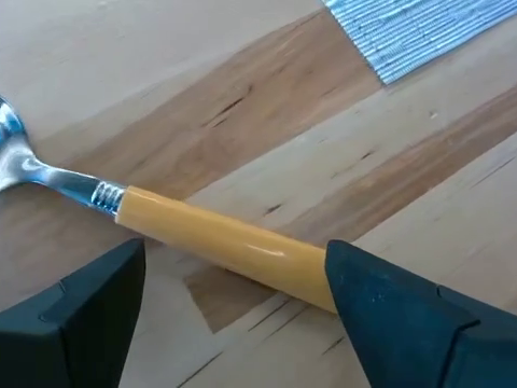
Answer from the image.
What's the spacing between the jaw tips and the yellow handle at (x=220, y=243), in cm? 0.8
